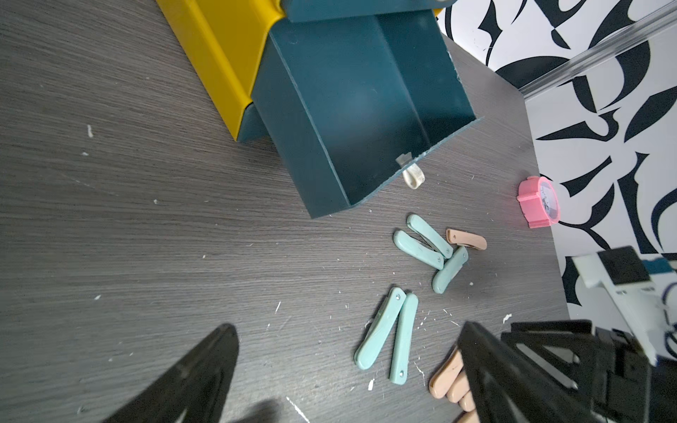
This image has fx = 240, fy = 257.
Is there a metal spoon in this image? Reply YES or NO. NO
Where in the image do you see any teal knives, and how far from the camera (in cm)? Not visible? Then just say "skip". (403,336), 29.0 centimeters
